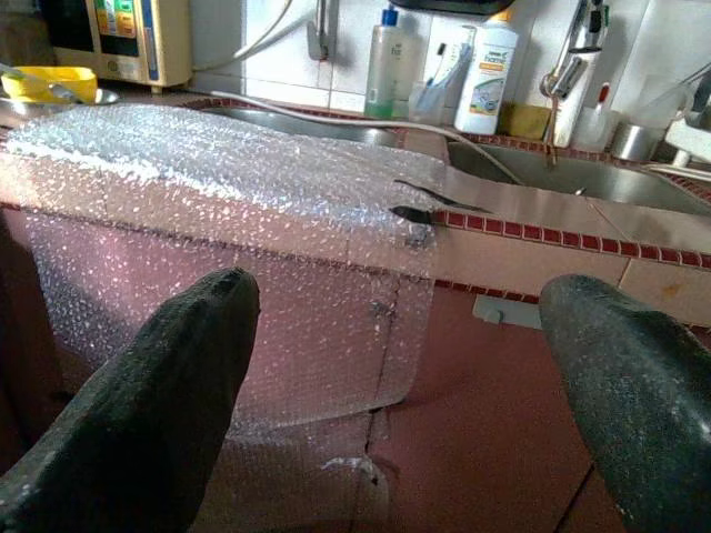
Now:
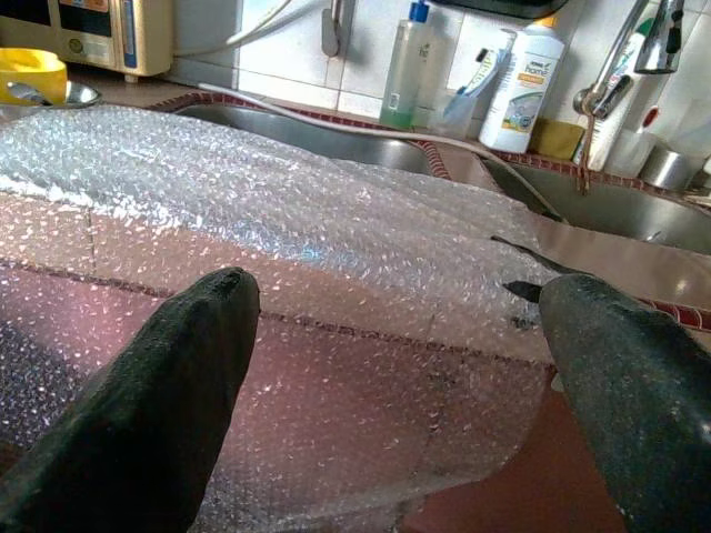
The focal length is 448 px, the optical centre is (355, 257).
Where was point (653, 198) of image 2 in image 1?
[617, 169]
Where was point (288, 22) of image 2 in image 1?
[283, 36]
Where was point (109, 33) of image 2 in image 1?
[137, 54]
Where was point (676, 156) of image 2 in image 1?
[637, 129]
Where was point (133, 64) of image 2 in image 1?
[156, 78]
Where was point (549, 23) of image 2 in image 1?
[504, 17]
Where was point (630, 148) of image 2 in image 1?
[594, 124]
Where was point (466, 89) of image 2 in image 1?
[434, 80]
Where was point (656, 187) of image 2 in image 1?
[621, 159]
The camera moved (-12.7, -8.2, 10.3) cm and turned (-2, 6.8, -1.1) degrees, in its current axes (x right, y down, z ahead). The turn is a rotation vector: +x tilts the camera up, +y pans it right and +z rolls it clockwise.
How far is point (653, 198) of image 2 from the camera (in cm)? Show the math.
Match in image 1: (617, 169)
Lens distortion: small
With the camera's turn undone = (617, 169) rotated by (2, -6.8, 1.1) degrees = (553, 163)
Disparity in x = 553 - 653 = -100 px
Pixels from centre = 553 - 355 = 198 px
Depth = (focal length × move right - pixels from centre × move ahead) / disparity = (448 × (-12.7) - 198 × 10.3) / (-100) = (-5689.6 - 2039.4) / (-100) = -7729 / (-100) = 77.3 cm
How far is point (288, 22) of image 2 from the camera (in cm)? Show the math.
Match in image 1: (283, 36)
Lens distortion: small
With the camera's turn undone = (283, 36) rotated by (2, -6.8, 1.1) degrees = (230, 8)
Disparity in x = 230 - 288 = -58 px
Pixels from centre = 230 - 355 = -125 px
Depth = (focal length × move right - pixels from centre × move ahead) / disparity = (448 × (-12.7) - (-125) × 10.3) / (-58) = (-5689.6 - (-1287.5)) / (-58) = -4402.1 / (-58) = 75.9 cm
